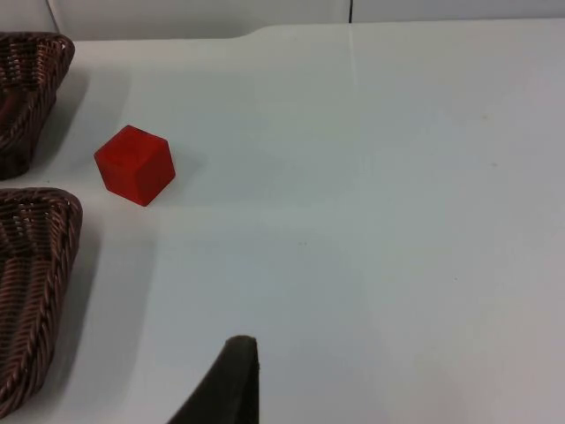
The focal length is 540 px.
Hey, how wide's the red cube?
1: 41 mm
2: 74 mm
2
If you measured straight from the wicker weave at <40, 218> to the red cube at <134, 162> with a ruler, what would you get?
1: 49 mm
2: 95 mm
2
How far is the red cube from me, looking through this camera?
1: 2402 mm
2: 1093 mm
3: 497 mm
3
